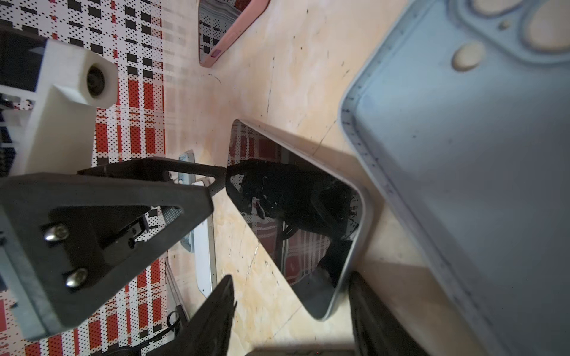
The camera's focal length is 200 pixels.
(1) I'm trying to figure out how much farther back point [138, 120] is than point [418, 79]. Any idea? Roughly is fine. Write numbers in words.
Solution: Nineteen inches
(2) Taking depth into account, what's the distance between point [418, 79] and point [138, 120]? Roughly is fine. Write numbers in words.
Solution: Twenty-six inches
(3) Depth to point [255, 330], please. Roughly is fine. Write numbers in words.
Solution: Seven inches
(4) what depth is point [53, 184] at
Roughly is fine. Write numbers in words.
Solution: Three inches
